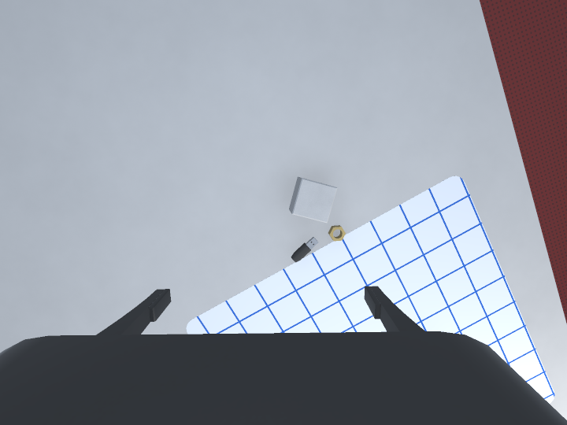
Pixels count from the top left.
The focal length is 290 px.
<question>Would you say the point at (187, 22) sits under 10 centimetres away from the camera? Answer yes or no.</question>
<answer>No</answer>
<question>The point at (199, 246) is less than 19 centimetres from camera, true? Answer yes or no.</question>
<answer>No</answer>
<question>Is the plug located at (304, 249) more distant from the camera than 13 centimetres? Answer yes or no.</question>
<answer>Yes</answer>
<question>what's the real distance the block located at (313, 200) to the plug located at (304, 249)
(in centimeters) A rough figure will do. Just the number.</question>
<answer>6</answer>
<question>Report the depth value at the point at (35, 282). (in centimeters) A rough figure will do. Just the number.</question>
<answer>32</answer>
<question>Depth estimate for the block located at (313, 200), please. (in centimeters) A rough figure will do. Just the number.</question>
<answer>29</answer>
